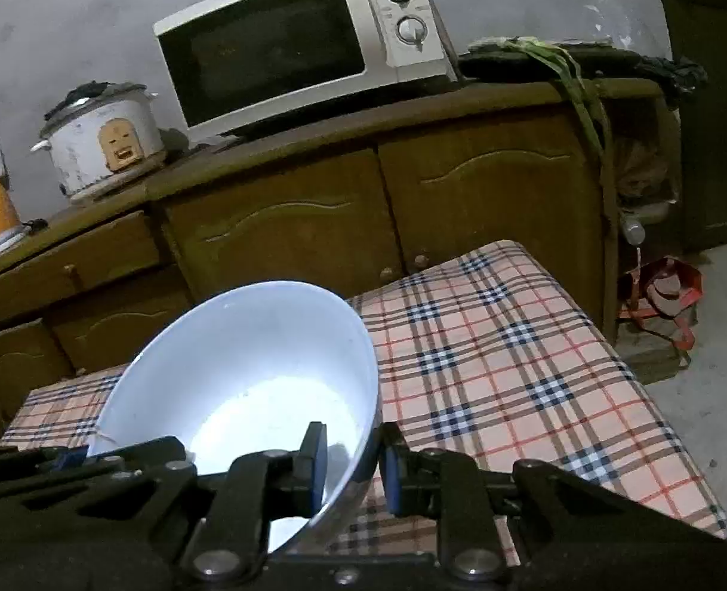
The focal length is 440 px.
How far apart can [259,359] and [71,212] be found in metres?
0.917

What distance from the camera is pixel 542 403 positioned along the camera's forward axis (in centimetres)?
39.4

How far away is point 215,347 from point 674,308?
1.105 meters

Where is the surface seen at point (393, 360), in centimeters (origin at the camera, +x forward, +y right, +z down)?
(51.8, 3.5, 7.6)

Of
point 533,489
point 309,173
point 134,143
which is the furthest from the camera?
point 134,143

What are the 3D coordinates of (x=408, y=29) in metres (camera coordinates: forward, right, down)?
(0.632, 0.077, -0.435)

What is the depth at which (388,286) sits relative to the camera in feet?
2.305

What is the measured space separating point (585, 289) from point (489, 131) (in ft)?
1.160

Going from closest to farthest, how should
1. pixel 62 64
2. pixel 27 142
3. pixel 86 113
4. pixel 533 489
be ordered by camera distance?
1. pixel 533 489
2. pixel 86 113
3. pixel 62 64
4. pixel 27 142

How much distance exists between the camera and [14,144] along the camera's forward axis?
1.059 meters

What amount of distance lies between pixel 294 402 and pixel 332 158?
1.813ft

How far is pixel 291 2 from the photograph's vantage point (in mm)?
611

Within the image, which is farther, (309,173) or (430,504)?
(309,173)

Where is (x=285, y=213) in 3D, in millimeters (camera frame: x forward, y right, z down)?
(708, -125, -134)

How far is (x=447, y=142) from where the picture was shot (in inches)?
25.81

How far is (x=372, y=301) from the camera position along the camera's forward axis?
0.645 meters

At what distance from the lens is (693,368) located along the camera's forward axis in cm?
89.2

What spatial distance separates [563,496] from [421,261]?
67.7 cm

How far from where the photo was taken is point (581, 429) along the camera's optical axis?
13.75 inches

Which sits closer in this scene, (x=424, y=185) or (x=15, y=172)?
(x=424, y=185)

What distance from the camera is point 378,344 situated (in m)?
0.552

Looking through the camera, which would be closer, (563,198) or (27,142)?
(563,198)

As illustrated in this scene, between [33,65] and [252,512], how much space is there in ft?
5.035
